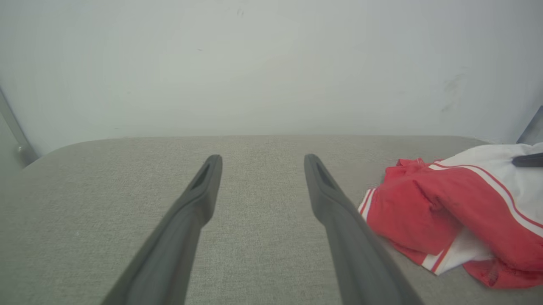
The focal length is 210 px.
In this image, the depth of the garment at (424,207) is roughly twenty-one centimetres.
Seen from the camera, the wall at (271,63) lies at a depth of fifty-nine centimetres.
The front-to-back separation from the spot at pixel (452,246) back to the spot at pixel (372,40) is thirty-eight centimetres.
In the real scene, the spot at pixel (68,42) and the wall at (271,63) are separated by fifty-one centimetres, point to point.
In this image, the depth of the spot at pixel (365,121) is roughly seventy-two centimetres.
A string stretched from the spot at pixel (452,246) to the garment at (424,207) would measure six centimetres.
